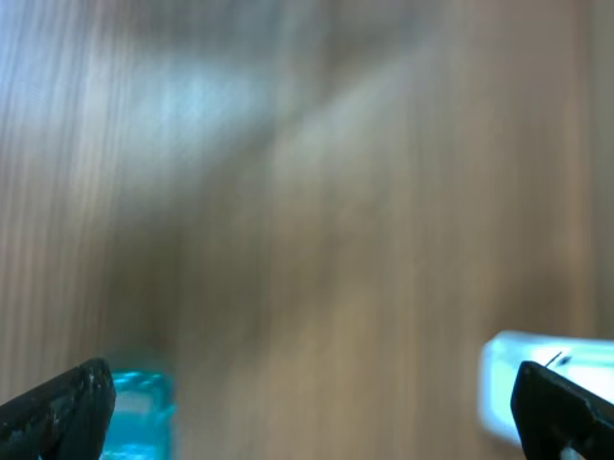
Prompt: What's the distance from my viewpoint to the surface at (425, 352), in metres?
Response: 0.396 m.

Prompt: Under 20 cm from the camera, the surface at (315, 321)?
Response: Nope.

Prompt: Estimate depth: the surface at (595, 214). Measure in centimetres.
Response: 48.3 cm.

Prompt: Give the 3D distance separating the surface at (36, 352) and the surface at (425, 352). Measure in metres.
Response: 0.323 m.

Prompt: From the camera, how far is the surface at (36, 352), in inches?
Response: 11.5 in.

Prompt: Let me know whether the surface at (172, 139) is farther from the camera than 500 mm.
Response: Nope.

